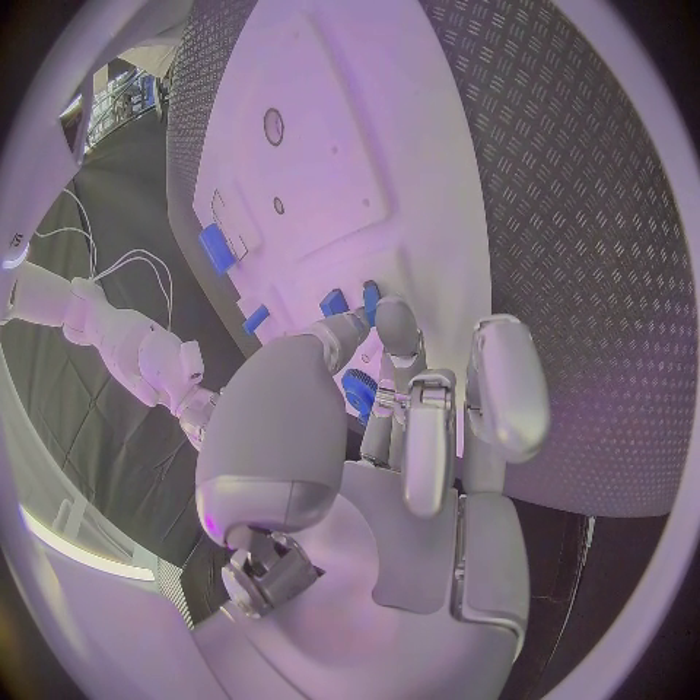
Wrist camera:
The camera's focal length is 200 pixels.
Q1. From where this photo was taken, how far away is the blue pegs at (337, 302) (cm)? A rough figure will do. Digits only.
A1. 16

Q2. distance the blue pegs at (337, 302) and the spot at pixel (183, 458)
In cm, please. A rough figure will do. Digits only.
A2. 133

Q3. Tell me how far into the scene the spot at pixel (183, 458) sits, measured from the camera. In cm, please. A rough figure will do. Digits only.
A3. 85

Q4. Which one is more in the foreground, the spot at pixel (296, 269) or the spot at pixel (267, 293)?
A4. spot at pixel (296, 269)

